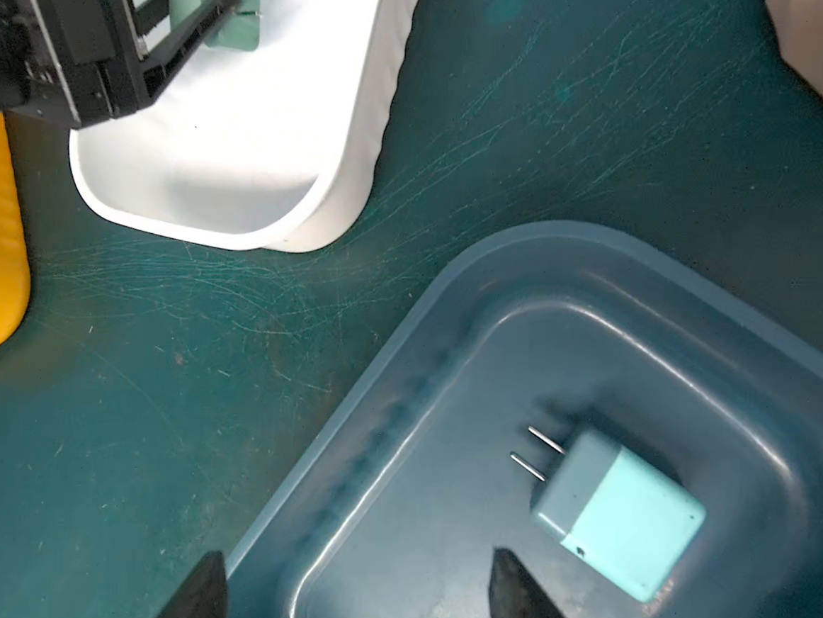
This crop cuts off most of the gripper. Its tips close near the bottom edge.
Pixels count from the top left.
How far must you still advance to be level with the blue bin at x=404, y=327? About 9.4cm.
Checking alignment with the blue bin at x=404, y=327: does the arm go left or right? Pretty sure it's right.
